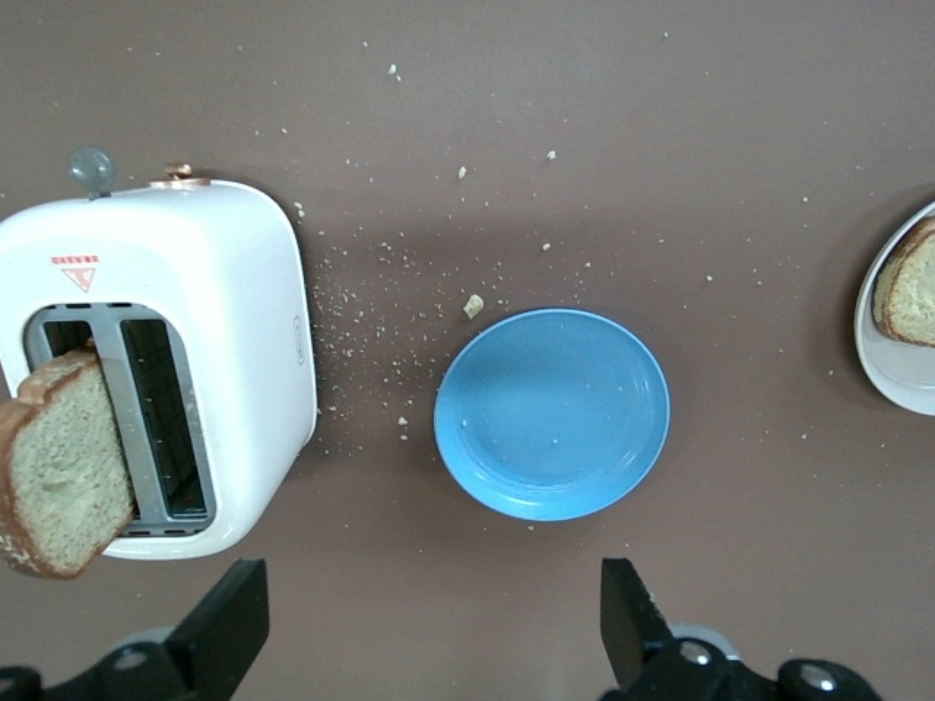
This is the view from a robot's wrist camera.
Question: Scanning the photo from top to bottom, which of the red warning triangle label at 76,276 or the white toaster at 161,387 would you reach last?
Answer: the white toaster

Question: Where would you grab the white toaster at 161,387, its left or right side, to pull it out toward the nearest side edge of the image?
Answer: left

